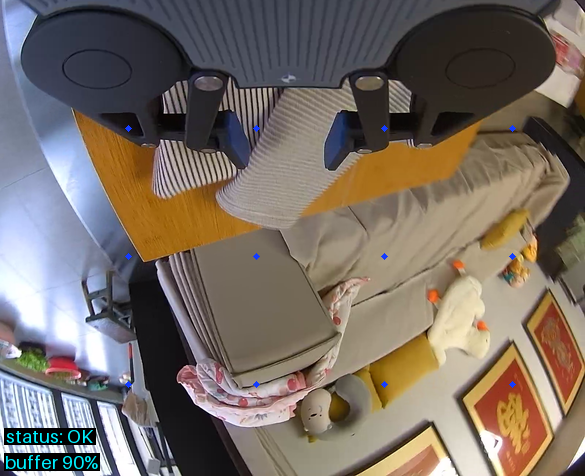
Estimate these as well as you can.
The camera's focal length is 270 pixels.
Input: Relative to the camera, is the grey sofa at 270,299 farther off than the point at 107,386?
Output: No.
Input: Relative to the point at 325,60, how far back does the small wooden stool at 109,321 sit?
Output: Roughly 32.5 inches.
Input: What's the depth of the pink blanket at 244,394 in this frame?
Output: Roughly 20.6 inches.
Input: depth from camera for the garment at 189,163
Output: Roughly 6.5 inches.
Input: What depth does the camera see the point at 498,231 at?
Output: Roughly 51.4 inches.
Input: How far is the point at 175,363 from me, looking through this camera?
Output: Roughly 34.2 inches.
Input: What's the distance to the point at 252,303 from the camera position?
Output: Roughly 20.9 inches.
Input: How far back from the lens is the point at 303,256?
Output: Roughly 23.6 inches.
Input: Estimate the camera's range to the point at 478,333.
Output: Roughly 49.2 inches.
